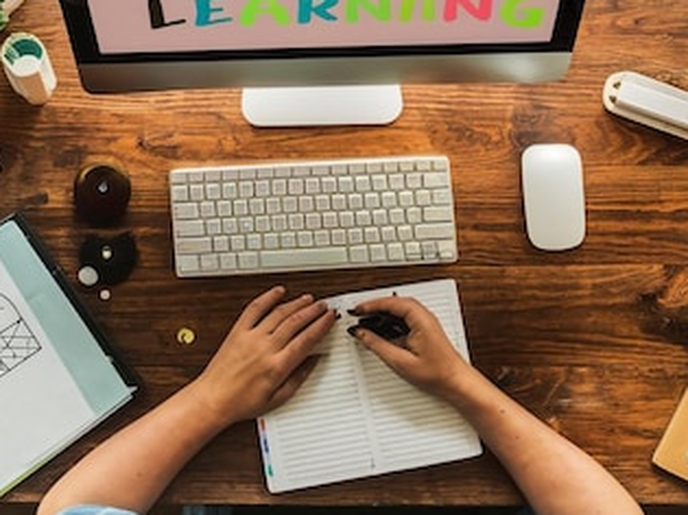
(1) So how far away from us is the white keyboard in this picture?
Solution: 156 cm
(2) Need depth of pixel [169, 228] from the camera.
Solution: 157 cm
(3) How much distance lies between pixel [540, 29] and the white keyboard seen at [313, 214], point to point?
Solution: 30 cm
